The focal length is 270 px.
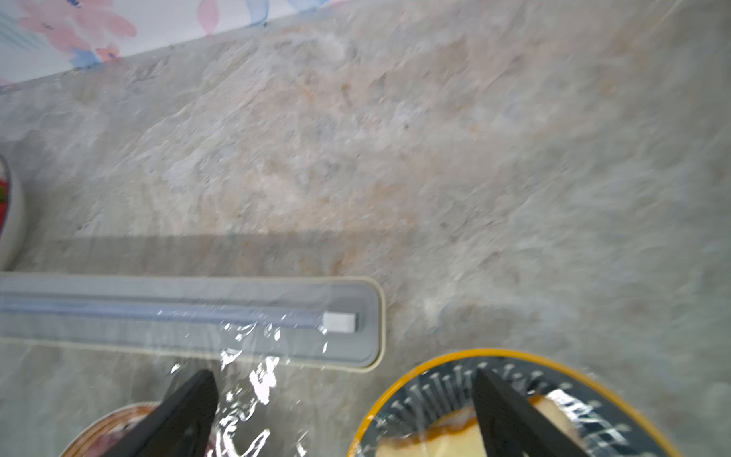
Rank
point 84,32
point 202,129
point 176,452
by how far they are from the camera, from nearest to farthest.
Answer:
point 176,452, point 202,129, point 84,32

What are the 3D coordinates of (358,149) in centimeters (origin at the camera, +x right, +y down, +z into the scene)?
(-0.8, -7.6, 27.8)

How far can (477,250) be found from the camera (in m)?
0.24

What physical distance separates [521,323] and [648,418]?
0.293 feet

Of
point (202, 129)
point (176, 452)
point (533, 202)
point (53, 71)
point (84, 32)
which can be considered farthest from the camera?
point (53, 71)

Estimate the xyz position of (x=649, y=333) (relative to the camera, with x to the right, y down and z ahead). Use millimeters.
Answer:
(204, 71, 207)

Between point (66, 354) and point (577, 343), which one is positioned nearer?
point (577, 343)

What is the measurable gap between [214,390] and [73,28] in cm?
54.1

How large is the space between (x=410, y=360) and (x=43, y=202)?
1.539ft

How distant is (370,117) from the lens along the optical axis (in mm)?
287

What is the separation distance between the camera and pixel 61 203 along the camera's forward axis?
1.017ft

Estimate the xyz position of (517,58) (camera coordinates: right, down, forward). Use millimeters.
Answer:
(153, -161, 284)

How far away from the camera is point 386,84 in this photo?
0.30m

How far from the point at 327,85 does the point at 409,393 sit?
0.29m

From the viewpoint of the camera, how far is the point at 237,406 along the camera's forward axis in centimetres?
22.4

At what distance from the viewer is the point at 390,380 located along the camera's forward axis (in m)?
0.22

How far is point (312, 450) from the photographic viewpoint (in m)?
0.21

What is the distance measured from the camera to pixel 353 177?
0.887 feet

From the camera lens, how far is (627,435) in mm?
165

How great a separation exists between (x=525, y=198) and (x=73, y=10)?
0.58 metres

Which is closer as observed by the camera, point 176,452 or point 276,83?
point 176,452

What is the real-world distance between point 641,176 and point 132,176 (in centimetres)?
51.2

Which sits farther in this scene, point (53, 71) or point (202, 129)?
point (53, 71)
